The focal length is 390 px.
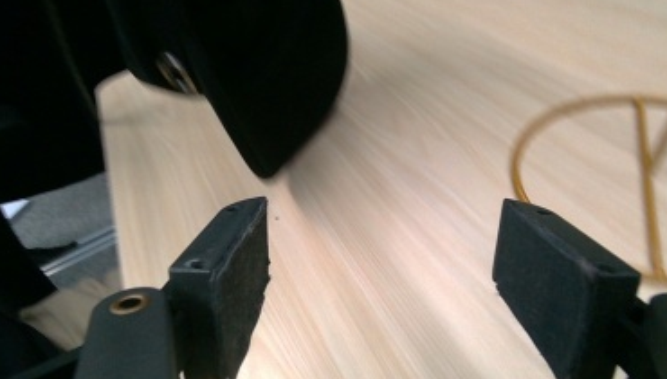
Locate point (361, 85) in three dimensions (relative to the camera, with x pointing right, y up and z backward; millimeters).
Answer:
(27, 101, -384)

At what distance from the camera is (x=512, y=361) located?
0.189 meters

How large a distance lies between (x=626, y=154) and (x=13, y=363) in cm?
48.5

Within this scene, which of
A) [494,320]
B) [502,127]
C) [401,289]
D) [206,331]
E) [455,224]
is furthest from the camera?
[502,127]

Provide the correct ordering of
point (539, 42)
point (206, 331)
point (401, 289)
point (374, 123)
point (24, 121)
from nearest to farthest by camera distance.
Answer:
point (206, 331)
point (401, 289)
point (374, 123)
point (539, 42)
point (24, 121)

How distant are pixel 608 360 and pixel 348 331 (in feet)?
0.539

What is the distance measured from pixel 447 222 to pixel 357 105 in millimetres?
156

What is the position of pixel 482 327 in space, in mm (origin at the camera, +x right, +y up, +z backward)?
(79, -73, -204)

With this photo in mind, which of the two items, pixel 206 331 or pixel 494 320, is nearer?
pixel 206 331

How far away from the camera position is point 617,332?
0.217 ft

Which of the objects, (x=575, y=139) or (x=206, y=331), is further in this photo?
(x=575, y=139)

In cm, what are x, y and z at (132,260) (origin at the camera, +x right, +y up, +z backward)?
(-14.9, -5.3, -29.3)

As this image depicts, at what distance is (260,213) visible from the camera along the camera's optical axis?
3.65 inches

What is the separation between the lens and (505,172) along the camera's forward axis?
270 millimetres

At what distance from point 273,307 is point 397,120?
18.7 cm

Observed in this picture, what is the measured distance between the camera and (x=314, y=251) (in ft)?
0.861

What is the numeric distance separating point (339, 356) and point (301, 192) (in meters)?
0.130

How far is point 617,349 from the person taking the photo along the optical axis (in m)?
0.066

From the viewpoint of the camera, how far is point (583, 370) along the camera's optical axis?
0.227 feet

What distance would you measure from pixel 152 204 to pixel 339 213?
16.6 cm

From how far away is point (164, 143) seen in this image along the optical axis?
0.393 m

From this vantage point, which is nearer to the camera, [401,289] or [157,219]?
[401,289]

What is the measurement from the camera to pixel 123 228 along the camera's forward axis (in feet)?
1.048
